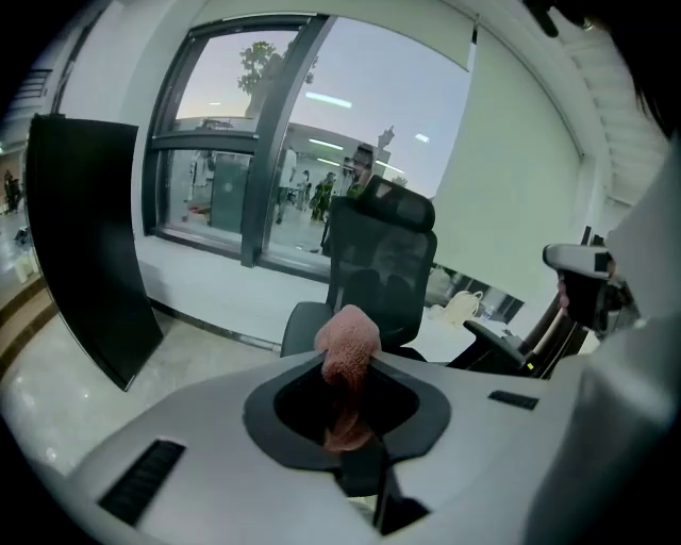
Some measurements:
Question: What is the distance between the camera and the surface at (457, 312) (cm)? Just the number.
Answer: 101.5

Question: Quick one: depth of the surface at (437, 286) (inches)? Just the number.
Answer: 51.7

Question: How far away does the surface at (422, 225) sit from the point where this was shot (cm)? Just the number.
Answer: 65.5

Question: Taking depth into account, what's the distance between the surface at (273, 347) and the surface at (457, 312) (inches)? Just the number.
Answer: 49.5

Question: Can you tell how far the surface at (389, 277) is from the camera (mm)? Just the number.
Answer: 645

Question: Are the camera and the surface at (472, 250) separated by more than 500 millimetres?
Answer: Yep.

